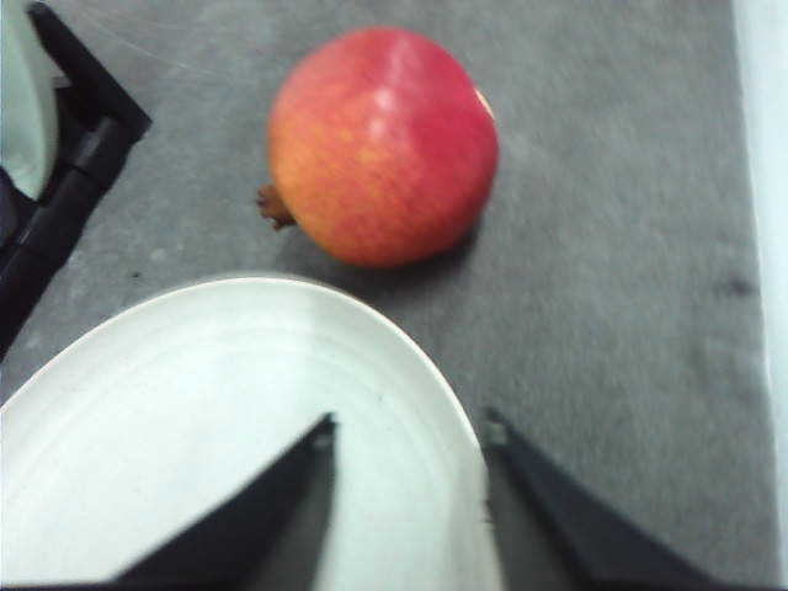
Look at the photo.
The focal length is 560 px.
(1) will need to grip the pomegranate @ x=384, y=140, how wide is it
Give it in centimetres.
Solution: Roughly 8.0 cm.
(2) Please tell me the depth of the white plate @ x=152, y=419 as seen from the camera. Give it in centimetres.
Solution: The depth is 22.4 cm.
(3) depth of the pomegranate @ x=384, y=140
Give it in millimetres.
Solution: It's about 171 mm away.
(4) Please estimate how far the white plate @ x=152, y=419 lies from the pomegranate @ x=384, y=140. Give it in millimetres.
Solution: Close to 146 mm.
